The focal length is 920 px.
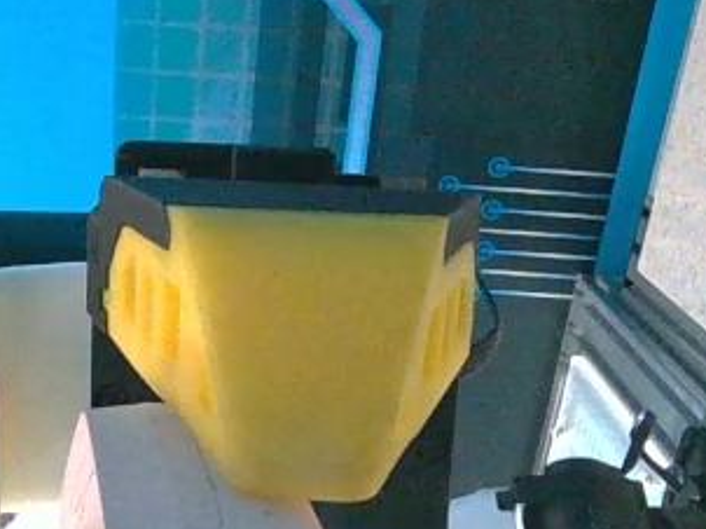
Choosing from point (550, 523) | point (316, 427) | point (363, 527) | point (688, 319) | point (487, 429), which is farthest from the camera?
point (487, 429)

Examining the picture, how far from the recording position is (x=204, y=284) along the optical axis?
10.1 cm

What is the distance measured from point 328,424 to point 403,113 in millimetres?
669

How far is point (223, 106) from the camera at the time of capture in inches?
28.53

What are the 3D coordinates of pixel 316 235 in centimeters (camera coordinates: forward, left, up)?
(10.6, 0.4, 0.3)

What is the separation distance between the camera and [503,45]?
0.740 metres

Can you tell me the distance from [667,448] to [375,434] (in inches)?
23.78

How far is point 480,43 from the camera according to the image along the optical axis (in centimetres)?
73.7

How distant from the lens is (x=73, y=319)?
17.8 centimetres

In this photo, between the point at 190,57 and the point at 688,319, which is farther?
the point at 190,57

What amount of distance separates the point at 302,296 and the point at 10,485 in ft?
0.329

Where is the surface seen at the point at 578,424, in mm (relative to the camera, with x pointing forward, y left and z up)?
(802, -186, -134)

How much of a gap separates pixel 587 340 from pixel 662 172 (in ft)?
0.543

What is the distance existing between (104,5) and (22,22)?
0.065 m

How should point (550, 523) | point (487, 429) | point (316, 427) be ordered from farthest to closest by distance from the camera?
point (487, 429) > point (550, 523) > point (316, 427)

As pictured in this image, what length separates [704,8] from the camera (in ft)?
2.140

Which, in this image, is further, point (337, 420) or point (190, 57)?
point (190, 57)

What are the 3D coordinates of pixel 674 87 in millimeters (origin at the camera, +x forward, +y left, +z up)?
(692, -227, 127)

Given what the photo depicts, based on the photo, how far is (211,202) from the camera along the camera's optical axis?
4.42 inches

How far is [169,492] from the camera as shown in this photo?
91 millimetres

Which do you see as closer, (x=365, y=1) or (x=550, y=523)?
(x=550, y=523)

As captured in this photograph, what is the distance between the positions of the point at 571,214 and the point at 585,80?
112mm

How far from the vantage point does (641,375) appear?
701 millimetres
